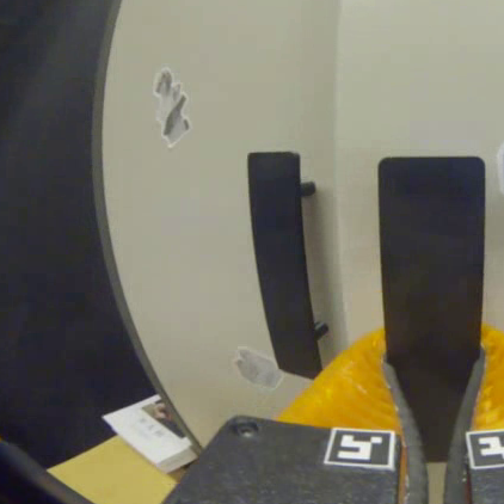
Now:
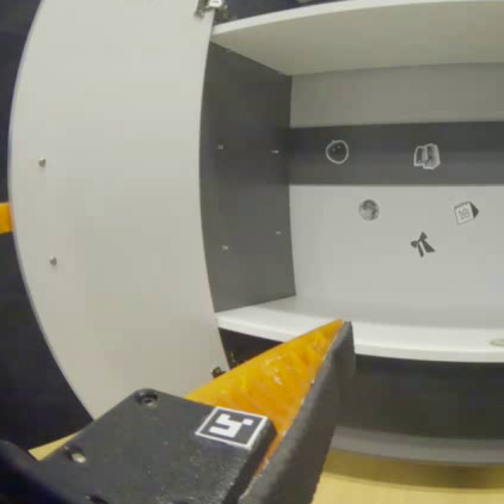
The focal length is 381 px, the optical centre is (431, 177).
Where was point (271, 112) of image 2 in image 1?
hidden
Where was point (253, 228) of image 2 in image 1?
hidden
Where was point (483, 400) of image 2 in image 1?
out of view
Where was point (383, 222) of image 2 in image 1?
hidden
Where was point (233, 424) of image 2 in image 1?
on the gripper
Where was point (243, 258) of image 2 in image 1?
hidden
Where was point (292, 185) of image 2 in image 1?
hidden
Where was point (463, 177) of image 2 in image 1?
out of view
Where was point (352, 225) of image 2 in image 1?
hidden
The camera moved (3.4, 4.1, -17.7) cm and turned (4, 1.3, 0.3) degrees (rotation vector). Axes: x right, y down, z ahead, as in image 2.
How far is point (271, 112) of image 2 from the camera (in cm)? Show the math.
Match in image 1: hidden, so can't triangulate
Depth by eye: about 63.7 cm
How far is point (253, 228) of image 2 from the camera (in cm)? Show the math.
Match in image 1: hidden, so can't triangulate
Depth by eye: about 58.4 cm
